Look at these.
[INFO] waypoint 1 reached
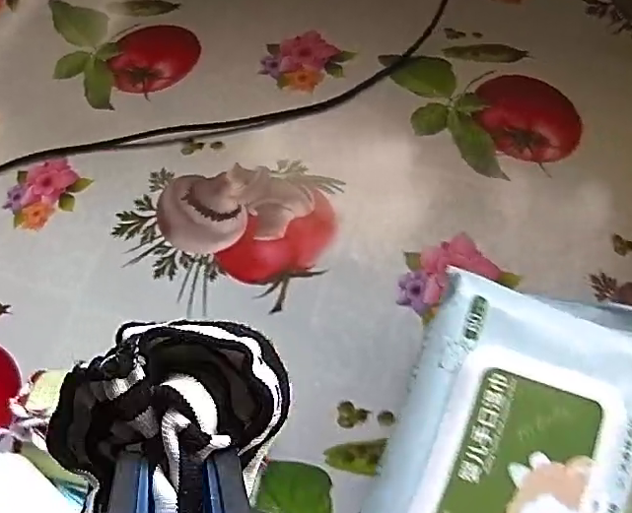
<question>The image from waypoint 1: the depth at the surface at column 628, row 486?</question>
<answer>Close to 0.182 m.</answer>
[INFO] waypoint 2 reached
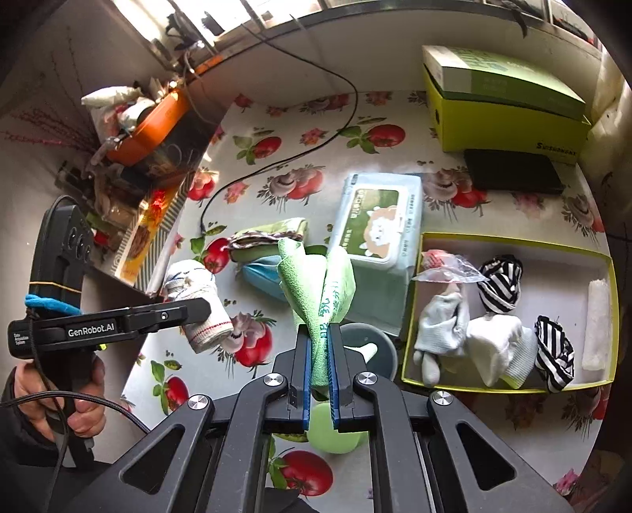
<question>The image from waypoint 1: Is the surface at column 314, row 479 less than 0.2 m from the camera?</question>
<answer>No.</answer>
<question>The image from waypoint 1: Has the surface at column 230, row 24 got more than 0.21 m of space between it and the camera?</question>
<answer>Yes.</answer>
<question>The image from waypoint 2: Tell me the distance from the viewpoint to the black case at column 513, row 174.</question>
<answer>Depth: 0.237 m.</answer>
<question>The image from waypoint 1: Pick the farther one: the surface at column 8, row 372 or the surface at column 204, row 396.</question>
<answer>My answer is the surface at column 8, row 372.</answer>
